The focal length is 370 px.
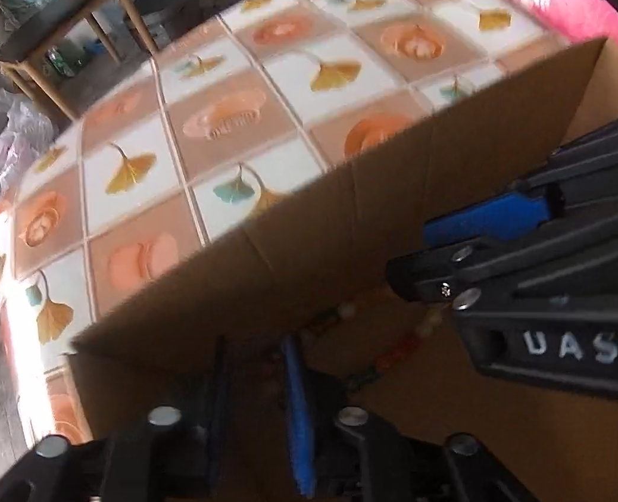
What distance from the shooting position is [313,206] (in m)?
0.123

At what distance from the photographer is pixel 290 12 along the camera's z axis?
338mm

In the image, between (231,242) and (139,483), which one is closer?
(139,483)

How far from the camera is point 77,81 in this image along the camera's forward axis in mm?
1153

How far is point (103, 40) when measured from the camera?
102.2 centimetres

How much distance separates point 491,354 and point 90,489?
111mm

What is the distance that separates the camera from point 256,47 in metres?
0.317

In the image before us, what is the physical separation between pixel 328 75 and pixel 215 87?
10.2cm

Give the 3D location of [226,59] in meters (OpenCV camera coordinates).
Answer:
(-0.074, -0.188, 0.317)

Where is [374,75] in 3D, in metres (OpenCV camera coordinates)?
(0.058, -0.143, 0.275)

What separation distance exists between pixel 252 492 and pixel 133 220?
7.95 inches

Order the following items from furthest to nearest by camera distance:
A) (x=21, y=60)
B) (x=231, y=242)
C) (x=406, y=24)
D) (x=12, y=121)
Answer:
(x=12, y=121) → (x=21, y=60) → (x=406, y=24) → (x=231, y=242)

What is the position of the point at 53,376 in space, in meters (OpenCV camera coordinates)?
(-0.177, 0.089, 0.201)

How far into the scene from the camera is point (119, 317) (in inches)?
4.33

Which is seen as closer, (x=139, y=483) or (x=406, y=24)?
(x=139, y=483)

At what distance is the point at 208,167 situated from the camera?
258mm

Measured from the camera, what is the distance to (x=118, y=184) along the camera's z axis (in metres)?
0.266

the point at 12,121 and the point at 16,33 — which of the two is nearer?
the point at 16,33

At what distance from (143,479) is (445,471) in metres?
0.062

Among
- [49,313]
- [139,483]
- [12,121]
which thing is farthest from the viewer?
[12,121]

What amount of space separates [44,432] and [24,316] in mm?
98

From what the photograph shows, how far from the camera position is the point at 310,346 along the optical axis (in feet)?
0.617

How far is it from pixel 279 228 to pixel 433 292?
61mm
